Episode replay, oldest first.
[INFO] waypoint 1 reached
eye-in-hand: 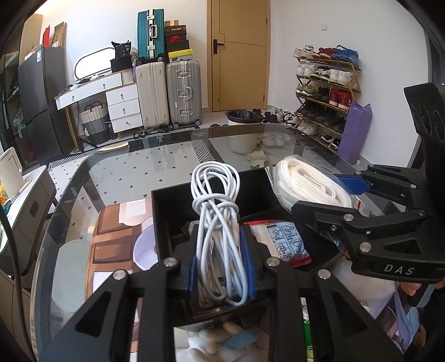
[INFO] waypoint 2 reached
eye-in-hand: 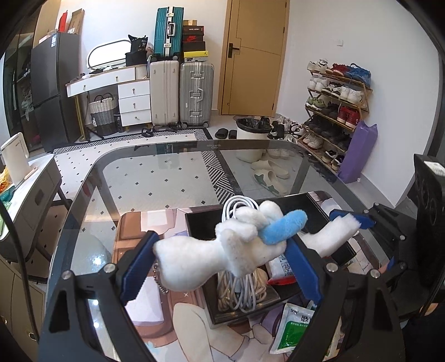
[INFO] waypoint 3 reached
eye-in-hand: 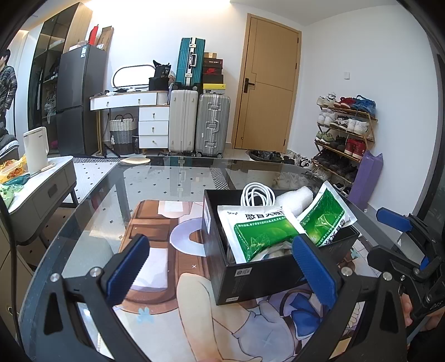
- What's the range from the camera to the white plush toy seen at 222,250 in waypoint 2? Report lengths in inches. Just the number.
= 3.6
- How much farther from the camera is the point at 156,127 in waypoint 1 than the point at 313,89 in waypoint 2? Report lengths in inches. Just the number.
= 14.2
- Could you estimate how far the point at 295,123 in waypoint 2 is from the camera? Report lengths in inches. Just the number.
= 75.0
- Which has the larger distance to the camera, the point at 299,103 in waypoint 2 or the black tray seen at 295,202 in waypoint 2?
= point at 299,103 in waypoint 2
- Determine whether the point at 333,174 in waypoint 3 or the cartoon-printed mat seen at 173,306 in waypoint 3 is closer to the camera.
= cartoon-printed mat seen at 173,306 in waypoint 3
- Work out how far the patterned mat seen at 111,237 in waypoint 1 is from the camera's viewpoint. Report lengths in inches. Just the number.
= 7.4
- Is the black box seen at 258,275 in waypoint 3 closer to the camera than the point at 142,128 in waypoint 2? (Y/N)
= Y.
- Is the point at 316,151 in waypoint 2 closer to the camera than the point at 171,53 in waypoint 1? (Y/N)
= N.
